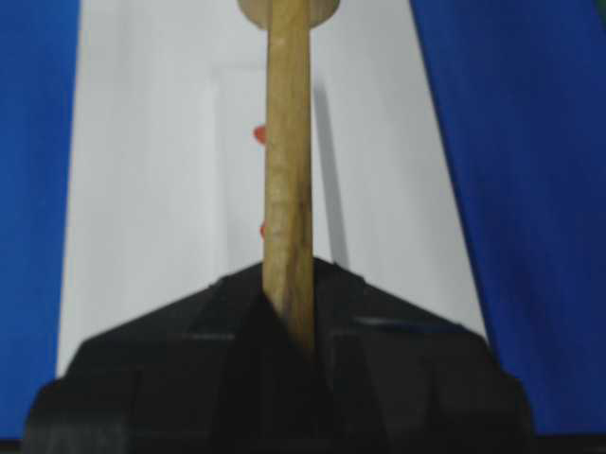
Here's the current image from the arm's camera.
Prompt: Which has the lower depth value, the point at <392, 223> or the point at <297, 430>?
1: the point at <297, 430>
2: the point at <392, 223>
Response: 1

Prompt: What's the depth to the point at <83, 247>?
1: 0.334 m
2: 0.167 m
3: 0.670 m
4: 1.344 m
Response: 1

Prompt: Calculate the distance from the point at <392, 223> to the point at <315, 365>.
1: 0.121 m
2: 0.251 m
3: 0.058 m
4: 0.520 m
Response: 2

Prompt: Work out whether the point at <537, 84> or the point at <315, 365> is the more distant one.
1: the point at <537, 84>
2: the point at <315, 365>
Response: 1

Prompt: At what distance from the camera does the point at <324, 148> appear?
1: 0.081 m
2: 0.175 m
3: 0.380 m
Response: 3

